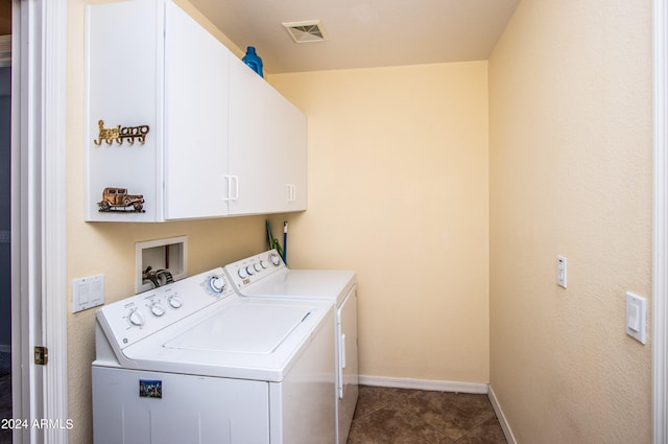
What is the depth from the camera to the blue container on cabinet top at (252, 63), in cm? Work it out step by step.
Opposite edges: (242, 57), (264, 75)
True span across the view ≈ 17.2 cm
Span in the image = sqrt((264 - 242)^2 + (75 - 57)^2) = 28 px
Focal length ≈ 340 px
Depth = focal length * true span / span in the image = 340 * 17.2 / 28 = 208.9 cm
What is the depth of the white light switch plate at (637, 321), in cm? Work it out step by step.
Opposite edges: (636, 294), (636, 340)
True span across the view ≈ 12.7 cm
Span in the image = 340 - 294 = 46 px
Depth = focal length * true span / span in the image = 340 * 12.7 / 46 = 93.9 cm
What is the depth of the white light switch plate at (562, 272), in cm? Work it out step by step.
Opposite edges: (561, 255), (562, 288)
True span across the view ≈ 13.2 cm
Span in the image = sqrt((562 - 561)^2 + (288 - 255)^2) = 33 px
Depth = focal length * true span / span in the image = 340 * 13.2 / 33 = 136.0 cm
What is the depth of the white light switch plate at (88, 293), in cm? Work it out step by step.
Opposite edges: (103, 274), (72, 312)
True span across the view ≈ 18.2 cm
Span in the image = sqrt((103 - 72)^2 + (312 - 274)^2) = 49 px
Depth = focal length * true span / span in the image = 340 * 18.2 / 49 = 126.3 cm
